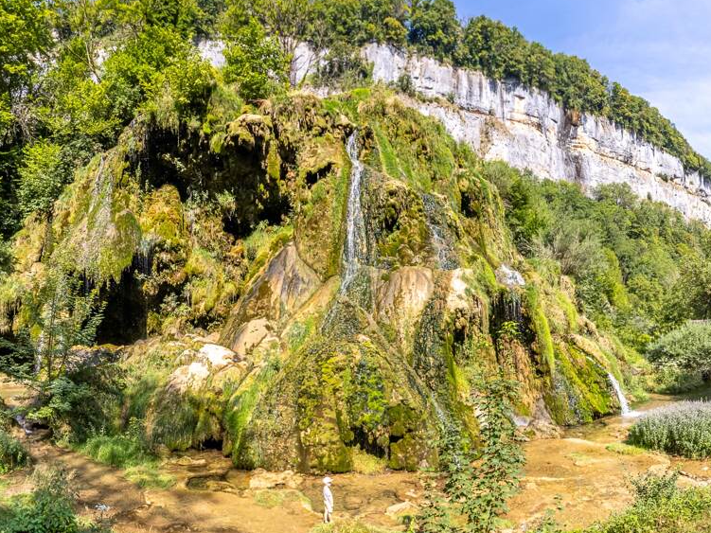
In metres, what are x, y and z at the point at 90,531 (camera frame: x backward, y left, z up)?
(-7.97, 3.93, -3.91)

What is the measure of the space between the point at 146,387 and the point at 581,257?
36087 millimetres

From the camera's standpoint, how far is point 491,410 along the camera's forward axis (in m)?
9.70

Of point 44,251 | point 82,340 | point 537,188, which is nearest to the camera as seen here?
point 82,340

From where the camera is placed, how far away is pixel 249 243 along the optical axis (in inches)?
846

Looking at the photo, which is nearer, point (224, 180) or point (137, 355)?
point (137, 355)

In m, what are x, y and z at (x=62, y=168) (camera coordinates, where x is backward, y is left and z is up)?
(-23.11, 12.91, 4.34)

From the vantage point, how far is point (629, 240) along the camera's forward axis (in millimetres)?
74085

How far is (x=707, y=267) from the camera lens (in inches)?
1491

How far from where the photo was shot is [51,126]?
2481 centimetres

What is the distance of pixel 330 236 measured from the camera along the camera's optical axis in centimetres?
1888

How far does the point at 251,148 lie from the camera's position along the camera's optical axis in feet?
68.6

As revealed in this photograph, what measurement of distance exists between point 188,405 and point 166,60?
1674 centimetres

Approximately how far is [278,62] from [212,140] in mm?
9015

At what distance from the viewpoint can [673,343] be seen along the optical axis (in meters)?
30.5

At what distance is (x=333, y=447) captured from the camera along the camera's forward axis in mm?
13008

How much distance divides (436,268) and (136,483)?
1115 centimetres

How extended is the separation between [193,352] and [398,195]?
8643 millimetres

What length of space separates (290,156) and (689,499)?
55.0 feet

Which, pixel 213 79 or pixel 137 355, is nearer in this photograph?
pixel 137 355

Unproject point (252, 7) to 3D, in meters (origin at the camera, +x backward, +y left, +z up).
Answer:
(-42.71, 8.39, 21.03)

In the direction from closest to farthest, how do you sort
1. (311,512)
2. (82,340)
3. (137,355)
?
(311,512) → (82,340) → (137,355)

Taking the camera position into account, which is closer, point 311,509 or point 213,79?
point 311,509
